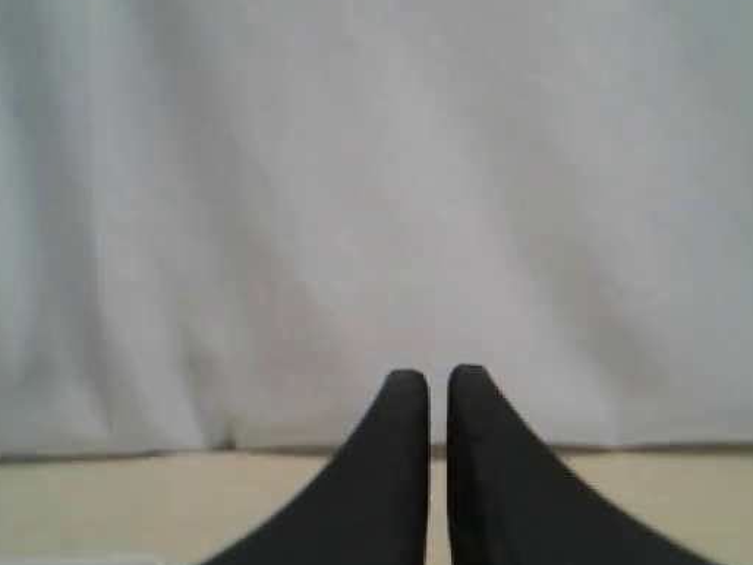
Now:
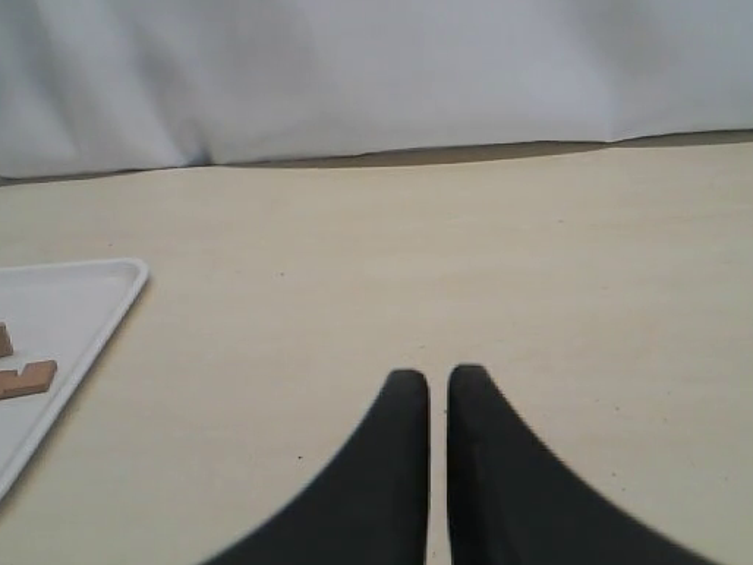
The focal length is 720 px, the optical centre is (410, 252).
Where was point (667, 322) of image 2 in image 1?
out of view
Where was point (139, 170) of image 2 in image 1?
[166, 452]
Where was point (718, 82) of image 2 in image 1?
[711, 399]
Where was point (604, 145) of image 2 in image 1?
[609, 451]
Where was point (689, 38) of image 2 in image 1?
[680, 359]
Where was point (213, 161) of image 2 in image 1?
[236, 446]
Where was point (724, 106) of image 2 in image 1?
[719, 420]
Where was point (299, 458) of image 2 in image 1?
out of view
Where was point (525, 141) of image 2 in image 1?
hidden
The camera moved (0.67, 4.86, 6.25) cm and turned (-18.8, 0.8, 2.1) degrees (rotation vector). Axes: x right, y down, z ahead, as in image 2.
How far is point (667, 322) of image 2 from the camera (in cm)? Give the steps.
Same point in image 1: out of view, so can't triangulate
Estimated depth ≈ 44.9 cm
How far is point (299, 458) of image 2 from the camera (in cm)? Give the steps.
Same point in image 1: out of view, so can't triangulate
Estimated depth ≈ 38.4 cm
